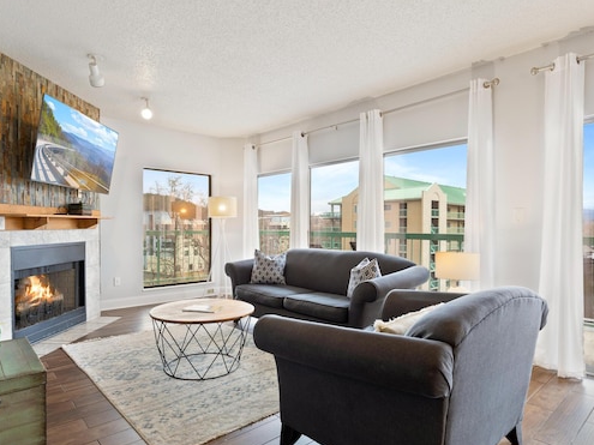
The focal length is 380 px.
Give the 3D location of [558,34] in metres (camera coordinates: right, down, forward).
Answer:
(2.02, -1.46, 3.00)

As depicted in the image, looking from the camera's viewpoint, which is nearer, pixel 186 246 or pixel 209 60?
pixel 209 60

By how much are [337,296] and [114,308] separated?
322 cm

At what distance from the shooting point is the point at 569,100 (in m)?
2.96

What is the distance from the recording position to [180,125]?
5496 millimetres

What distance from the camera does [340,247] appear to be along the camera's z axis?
5.06 metres

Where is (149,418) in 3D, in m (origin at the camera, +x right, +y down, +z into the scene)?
(-0.88, 1.17, 2.24)

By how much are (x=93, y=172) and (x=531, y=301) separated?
4134mm

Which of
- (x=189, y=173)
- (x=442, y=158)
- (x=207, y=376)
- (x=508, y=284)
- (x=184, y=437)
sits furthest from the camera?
(x=189, y=173)

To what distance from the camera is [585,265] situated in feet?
10.2

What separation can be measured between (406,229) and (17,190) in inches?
155

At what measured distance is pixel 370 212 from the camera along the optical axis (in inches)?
171

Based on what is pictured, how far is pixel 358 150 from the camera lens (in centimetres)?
470

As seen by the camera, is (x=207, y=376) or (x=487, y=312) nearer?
(x=487, y=312)

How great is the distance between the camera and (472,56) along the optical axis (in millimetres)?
3383

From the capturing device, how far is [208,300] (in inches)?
134

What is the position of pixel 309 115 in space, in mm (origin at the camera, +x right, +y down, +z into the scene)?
(159, -1459, 5147)

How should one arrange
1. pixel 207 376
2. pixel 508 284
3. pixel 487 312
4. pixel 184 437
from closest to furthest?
pixel 487 312, pixel 184 437, pixel 207 376, pixel 508 284

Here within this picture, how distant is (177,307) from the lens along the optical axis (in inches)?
122

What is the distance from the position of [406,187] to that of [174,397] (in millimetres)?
3144

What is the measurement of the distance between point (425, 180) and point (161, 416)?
3357 mm

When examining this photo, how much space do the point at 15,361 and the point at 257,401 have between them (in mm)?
1418
